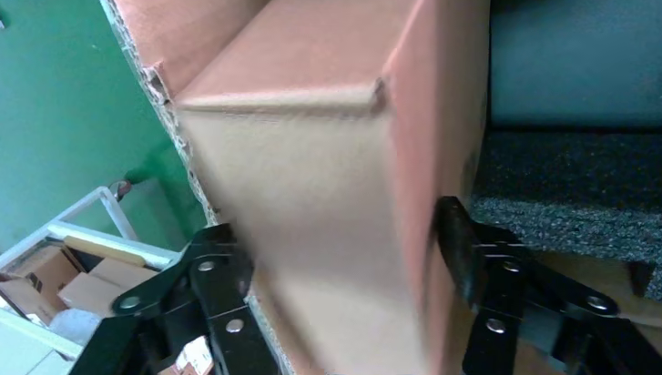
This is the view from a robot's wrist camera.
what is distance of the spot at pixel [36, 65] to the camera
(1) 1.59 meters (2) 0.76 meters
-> 1
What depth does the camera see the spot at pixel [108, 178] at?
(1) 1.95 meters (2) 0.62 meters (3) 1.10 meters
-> 1
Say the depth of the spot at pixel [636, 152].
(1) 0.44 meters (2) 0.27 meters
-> 2
